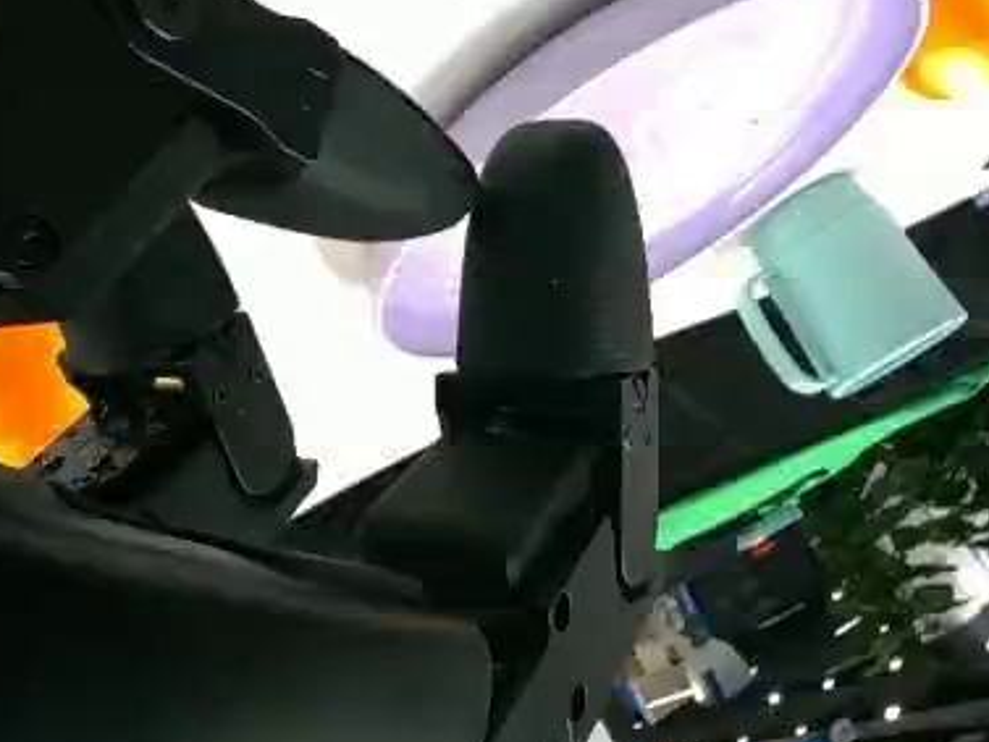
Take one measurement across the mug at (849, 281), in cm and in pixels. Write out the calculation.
Actual size ~ 9.4 cm
Endpoints: (760, 351), (907, 237)
Size in the image = sqrt((907 - 760)**2 + (351 - 237)**2) = 186 px
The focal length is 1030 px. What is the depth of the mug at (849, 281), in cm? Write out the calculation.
Distance from the camera = focal length * actual size / size in the image = 1030 * 9.4 / 186 = 52.1 cm
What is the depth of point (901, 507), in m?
3.943
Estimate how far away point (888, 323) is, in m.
0.493
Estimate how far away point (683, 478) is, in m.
0.958
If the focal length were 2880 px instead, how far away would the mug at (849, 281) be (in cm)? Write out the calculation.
Distance from the camera = focal length * actual size / size in the image = 2880 * 9.4 / 186 = 145.5 cm
